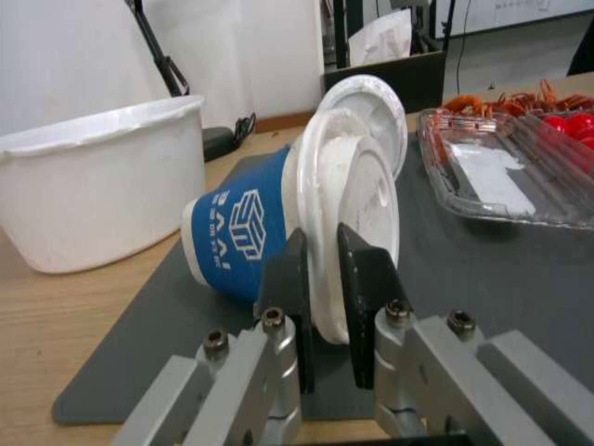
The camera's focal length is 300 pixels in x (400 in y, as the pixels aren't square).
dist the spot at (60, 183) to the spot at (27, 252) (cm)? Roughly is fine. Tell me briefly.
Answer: 9 cm
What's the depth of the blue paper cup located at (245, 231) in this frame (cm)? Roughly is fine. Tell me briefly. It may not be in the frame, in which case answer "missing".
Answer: Roughly 17 cm.
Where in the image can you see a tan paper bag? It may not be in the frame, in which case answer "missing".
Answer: missing
